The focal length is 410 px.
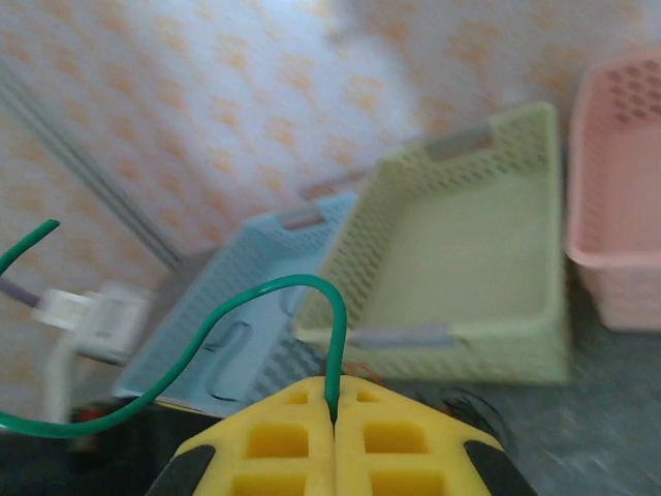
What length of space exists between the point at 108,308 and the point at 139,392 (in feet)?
0.919

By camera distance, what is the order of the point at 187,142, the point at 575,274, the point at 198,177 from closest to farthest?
the point at 575,274 < the point at 187,142 < the point at 198,177

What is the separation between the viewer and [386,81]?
0.502 meters

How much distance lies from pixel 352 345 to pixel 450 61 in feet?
1.146

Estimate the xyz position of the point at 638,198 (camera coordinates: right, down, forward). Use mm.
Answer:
(274, -41, 360)

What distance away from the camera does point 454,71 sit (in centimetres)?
46.9

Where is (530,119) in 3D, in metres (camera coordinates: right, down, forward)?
(0.207, -0.133, 0.424)

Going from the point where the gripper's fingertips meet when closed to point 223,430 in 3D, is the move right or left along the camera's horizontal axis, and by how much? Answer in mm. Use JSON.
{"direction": "left", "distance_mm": 20}

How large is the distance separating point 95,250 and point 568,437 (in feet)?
2.677

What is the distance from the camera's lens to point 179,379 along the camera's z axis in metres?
0.481

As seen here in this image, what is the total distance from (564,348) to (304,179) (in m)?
0.464

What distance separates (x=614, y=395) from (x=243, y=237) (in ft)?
1.551

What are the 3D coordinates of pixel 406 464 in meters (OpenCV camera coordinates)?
(0.011, 0.032, 0.059)

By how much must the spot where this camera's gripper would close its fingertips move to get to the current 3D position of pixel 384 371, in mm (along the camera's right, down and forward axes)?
(43, 75, 257)

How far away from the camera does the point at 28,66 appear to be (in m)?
0.672

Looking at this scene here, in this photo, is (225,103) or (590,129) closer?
(590,129)

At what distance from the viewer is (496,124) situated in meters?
0.443

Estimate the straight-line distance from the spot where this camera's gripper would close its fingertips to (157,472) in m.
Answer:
0.138

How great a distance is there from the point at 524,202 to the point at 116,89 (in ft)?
2.072

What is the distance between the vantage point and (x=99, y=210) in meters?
0.799

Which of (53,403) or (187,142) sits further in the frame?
(187,142)

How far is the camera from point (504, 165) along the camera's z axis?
18.46 inches

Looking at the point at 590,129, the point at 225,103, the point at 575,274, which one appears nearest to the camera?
the point at 575,274

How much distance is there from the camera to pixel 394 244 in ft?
1.654

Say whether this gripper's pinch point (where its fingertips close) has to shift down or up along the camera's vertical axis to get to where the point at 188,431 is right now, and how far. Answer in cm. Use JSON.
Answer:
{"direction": "down", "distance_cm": 5.3}

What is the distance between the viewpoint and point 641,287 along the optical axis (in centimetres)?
24.8

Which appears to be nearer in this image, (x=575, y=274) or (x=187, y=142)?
(x=575, y=274)
